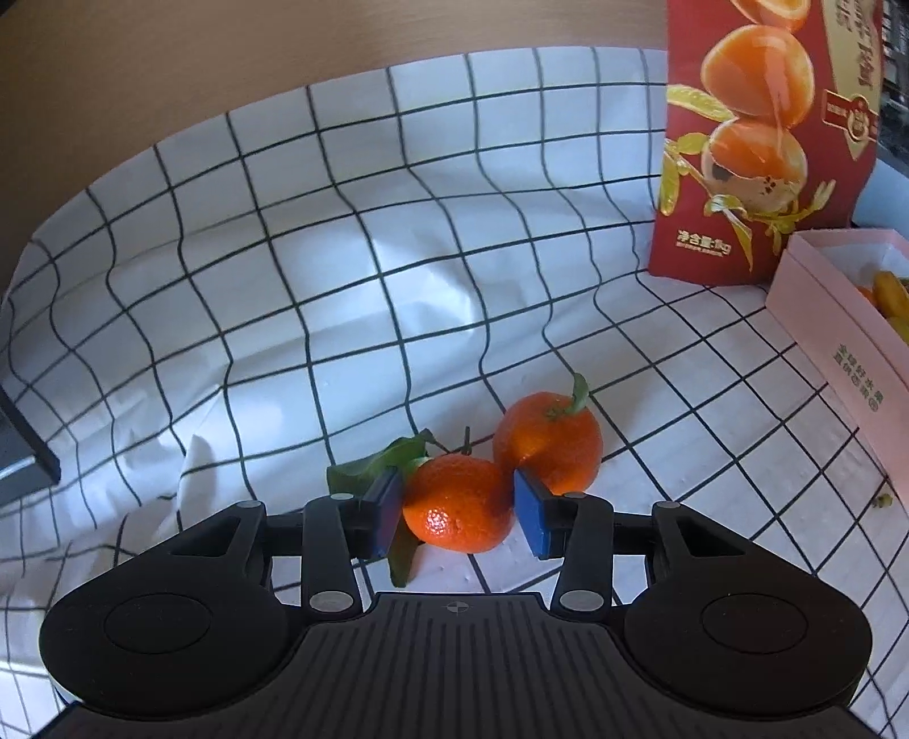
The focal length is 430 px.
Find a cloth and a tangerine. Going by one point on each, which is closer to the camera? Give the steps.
Cloth: at (339, 268), depth ~ 20.5 cm
Tangerine: at (459, 498), depth ~ 13.7 cm
Depths: 13.7 < 20.5
Closer: tangerine
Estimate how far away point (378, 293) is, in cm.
21.2
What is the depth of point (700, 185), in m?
0.225
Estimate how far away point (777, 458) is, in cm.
18.0
